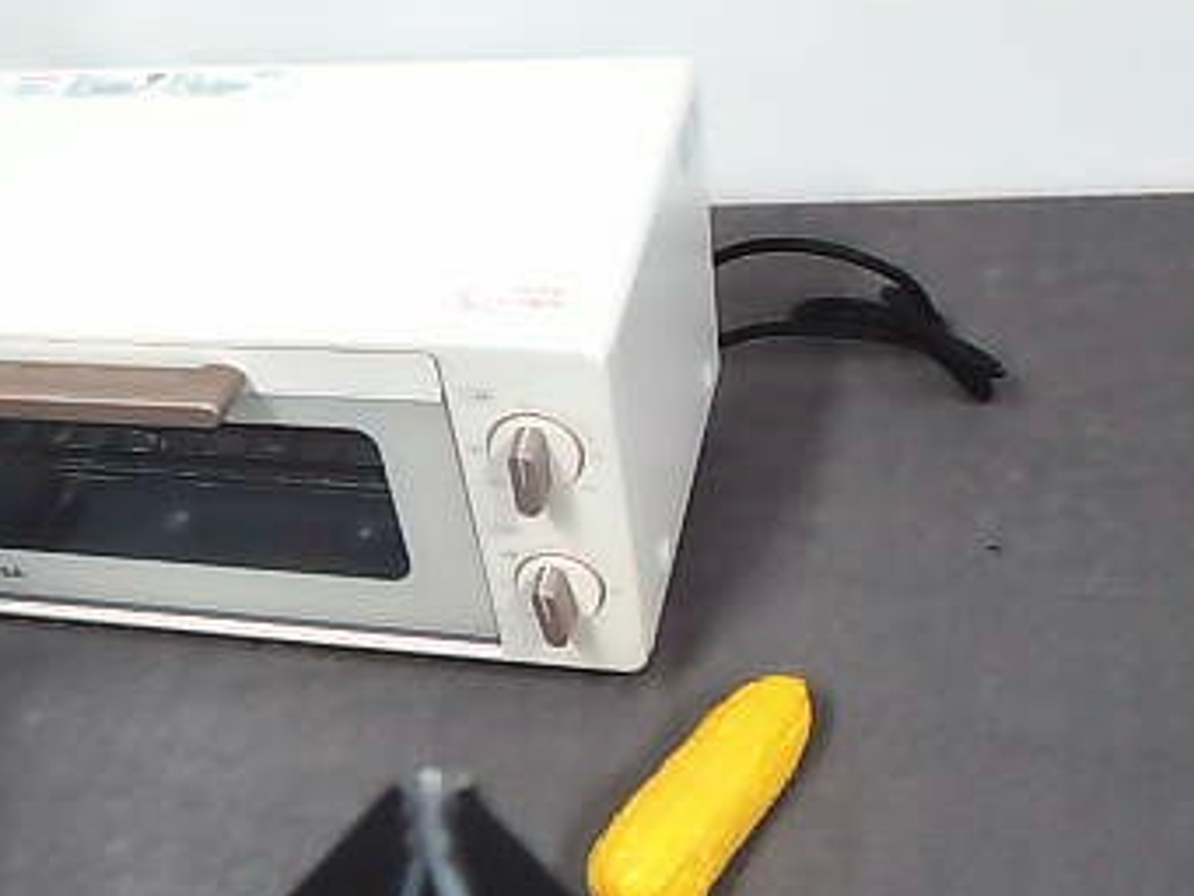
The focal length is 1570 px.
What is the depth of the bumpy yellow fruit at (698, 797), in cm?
59.1
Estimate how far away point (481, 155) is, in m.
0.654
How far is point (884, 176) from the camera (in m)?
0.925
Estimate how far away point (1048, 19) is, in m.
0.837
